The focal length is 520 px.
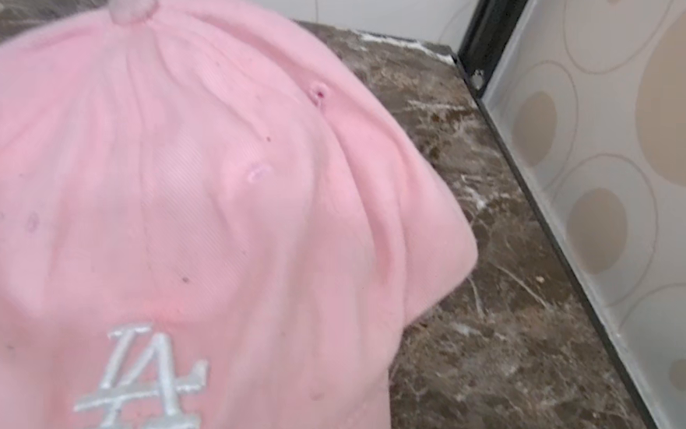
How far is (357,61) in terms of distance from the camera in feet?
1.357

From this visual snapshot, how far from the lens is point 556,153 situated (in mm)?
427

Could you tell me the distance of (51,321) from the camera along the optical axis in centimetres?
13.5

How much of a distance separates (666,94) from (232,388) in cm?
33.1

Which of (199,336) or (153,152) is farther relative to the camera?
(153,152)

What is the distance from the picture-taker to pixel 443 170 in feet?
1.142

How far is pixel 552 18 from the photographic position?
0.447m

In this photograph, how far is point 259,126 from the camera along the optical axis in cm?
16.0

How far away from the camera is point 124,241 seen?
145 millimetres

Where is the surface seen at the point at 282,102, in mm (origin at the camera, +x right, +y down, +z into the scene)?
(-19, -31, 168)

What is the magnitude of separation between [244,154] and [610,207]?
304 mm

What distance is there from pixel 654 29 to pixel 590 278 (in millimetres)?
156

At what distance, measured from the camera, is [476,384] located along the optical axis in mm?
236

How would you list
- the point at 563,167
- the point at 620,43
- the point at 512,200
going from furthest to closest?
the point at 563,167 → the point at 620,43 → the point at 512,200

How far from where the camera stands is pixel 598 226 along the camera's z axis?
37.7 centimetres

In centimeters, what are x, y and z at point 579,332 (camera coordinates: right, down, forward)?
(12.8, 6.1, 27.6)

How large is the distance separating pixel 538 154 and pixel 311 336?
0.360 metres

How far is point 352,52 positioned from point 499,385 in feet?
0.891

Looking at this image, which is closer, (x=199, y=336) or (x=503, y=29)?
(x=199, y=336)

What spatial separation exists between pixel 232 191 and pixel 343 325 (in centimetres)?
4.7

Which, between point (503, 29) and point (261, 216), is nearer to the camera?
point (261, 216)

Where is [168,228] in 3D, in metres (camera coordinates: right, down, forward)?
(-0.048, 0.004, 0.145)

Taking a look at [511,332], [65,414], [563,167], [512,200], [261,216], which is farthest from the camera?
[563,167]
